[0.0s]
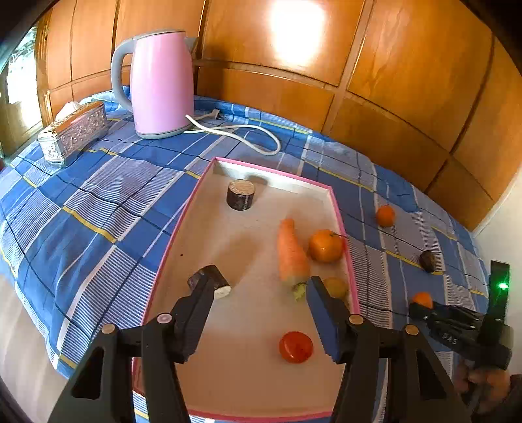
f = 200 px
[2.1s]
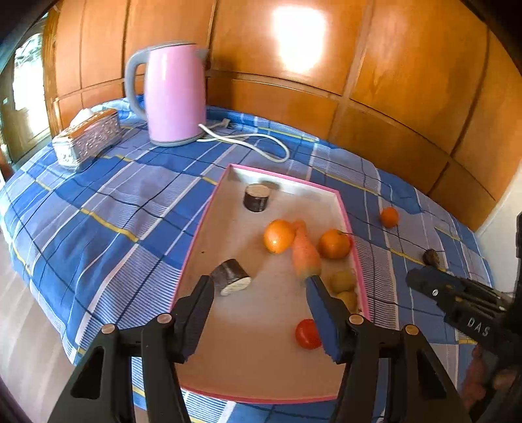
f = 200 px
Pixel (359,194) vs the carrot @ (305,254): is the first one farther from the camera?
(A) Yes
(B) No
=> (A) Yes
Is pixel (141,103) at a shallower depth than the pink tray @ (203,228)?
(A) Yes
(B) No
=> (B) No
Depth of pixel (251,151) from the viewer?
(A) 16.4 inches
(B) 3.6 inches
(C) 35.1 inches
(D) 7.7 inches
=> (A) 16.4 inches
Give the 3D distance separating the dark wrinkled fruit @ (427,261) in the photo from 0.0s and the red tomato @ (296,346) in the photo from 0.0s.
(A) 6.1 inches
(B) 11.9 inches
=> (B) 11.9 inches
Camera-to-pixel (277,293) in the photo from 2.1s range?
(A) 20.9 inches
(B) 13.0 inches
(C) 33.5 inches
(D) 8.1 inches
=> (D) 8.1 inches
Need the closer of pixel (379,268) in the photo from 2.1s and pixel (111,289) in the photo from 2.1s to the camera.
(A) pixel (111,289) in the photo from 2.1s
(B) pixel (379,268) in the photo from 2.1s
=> (A) pixel (111,289) in the photo from 2.1s
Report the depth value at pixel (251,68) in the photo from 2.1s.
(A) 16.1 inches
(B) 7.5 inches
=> (A) 16.1 inches
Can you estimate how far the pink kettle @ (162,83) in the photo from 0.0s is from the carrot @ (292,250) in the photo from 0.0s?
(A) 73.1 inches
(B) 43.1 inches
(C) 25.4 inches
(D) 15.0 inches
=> (D) 15.0 inches
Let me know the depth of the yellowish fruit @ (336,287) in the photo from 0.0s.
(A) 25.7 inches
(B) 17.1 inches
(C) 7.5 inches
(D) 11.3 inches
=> (C) 7.5 inches
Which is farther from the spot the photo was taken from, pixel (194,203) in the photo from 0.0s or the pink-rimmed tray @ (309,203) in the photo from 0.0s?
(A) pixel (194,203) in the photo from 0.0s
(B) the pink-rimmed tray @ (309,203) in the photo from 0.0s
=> (B) the pink-rimmed tray @ (309,203) in the photo from 0.0s
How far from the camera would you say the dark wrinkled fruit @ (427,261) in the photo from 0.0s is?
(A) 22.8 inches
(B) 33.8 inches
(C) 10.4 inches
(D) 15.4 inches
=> (C) 10.4 inches
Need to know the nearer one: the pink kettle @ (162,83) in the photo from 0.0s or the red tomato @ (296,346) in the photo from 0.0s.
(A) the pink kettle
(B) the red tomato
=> (B) the red tomato
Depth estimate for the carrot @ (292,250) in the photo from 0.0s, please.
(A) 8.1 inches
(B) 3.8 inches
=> (A) 8.1 inches
